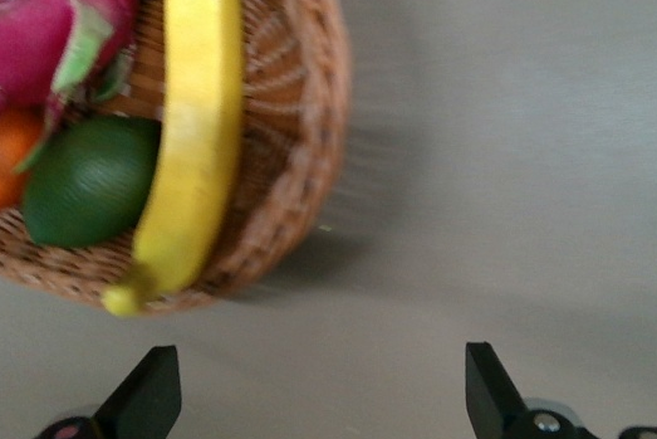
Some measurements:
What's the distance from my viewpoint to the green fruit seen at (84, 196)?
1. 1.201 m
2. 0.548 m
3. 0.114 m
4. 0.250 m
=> 4.
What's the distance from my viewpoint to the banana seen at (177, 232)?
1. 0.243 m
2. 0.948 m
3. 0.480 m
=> 1.
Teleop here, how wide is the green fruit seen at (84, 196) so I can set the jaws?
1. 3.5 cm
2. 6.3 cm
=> 2.
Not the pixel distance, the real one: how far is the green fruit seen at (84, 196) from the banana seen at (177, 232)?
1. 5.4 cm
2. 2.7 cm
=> 1.
